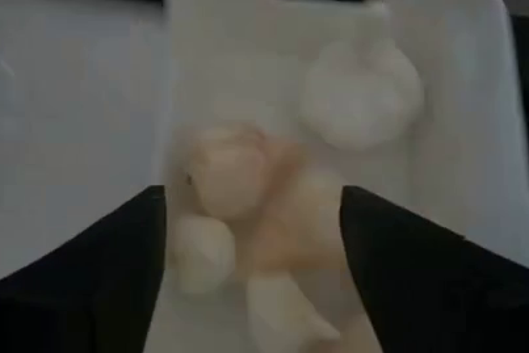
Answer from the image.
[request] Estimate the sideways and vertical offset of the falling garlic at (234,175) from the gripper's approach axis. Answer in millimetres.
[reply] left: 4 and down: 24
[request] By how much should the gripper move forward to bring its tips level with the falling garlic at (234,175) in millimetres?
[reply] 64
